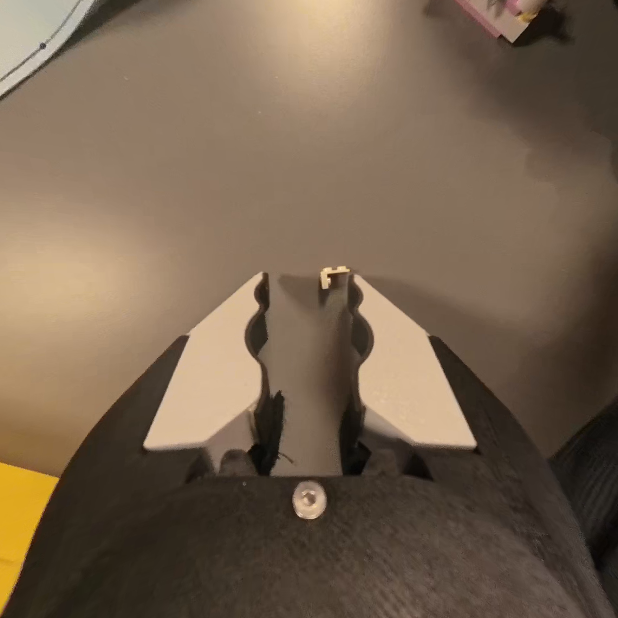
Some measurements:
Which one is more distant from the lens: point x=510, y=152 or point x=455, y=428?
point x=510, y=152

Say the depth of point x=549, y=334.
17.2 cm

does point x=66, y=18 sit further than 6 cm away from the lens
yes

